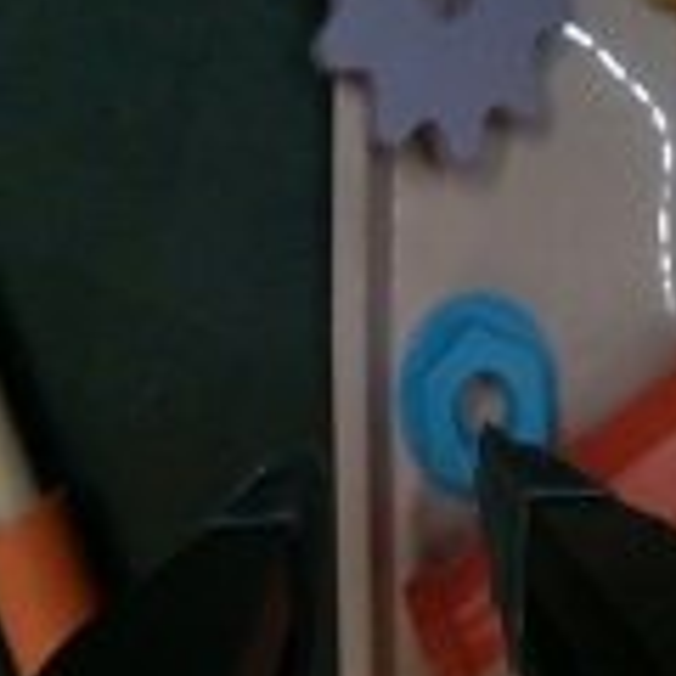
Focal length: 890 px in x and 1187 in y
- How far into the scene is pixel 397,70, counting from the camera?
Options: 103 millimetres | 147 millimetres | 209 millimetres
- 147 millimetres
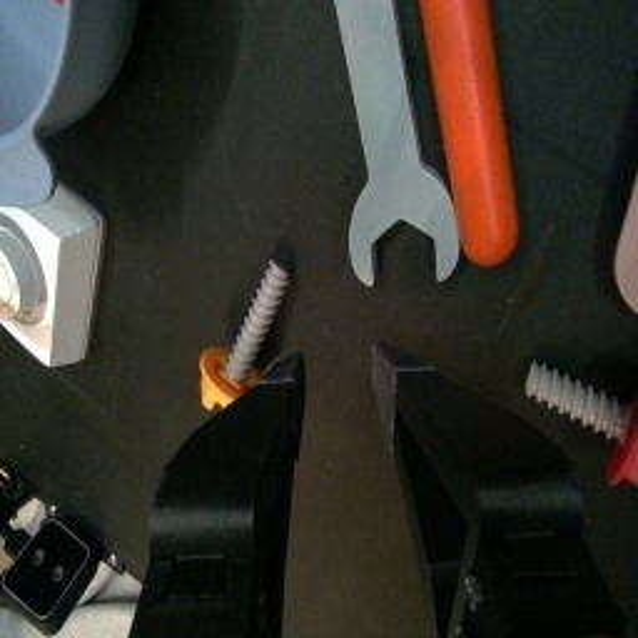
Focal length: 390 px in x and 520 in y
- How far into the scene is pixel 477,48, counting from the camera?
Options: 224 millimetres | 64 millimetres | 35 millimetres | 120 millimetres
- 120 millimetres
